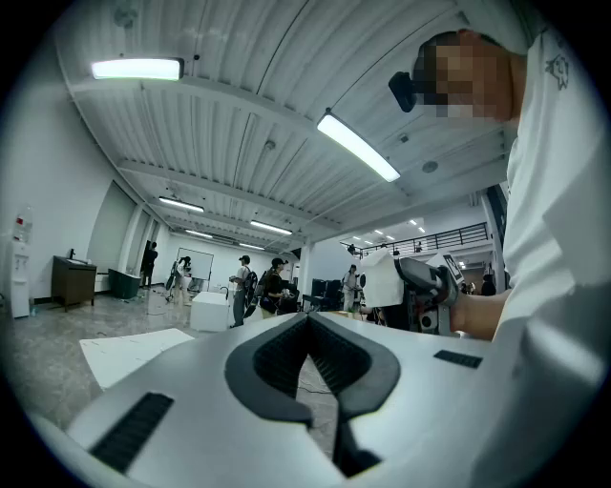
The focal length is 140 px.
depth reading for the spot at pixel (260, 150) ... 1.90 meters
depth reading for the spot at pixel (339, 173) ... 2.27 meters
depth reading for the spot at pixel (280, 237) ... 5.28 meters
